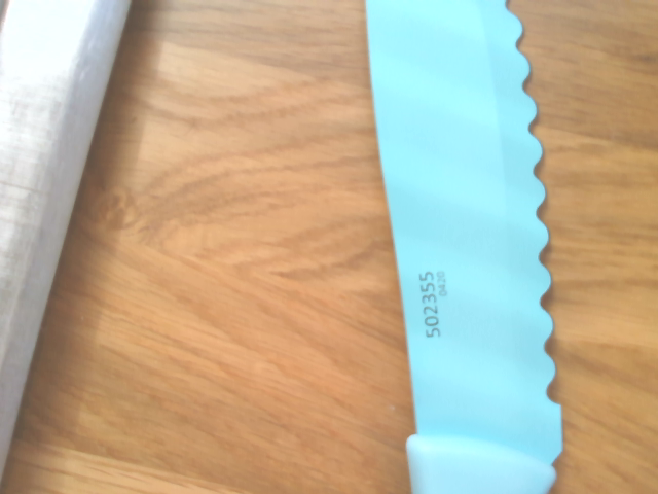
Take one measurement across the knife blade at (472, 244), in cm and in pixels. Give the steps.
True size ~ 3.6 cm
Edge pixels: (396, 252), (548, 237)
Apparent size = sqrt((548 - 396)**2 + (252 - 237)**2) = 153 px
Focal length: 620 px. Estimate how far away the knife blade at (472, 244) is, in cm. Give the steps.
Distance = focal length * true size / apparent size = 620 * 3.6 / 153 = 14.6 cm
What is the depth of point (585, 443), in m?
0.150
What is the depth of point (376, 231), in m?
0.153
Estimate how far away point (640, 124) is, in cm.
15.5
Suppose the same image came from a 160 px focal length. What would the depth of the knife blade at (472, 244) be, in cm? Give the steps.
Distance = focal length * true size / apparent size = 160 * 3.6 / 153 = 3.8 cm
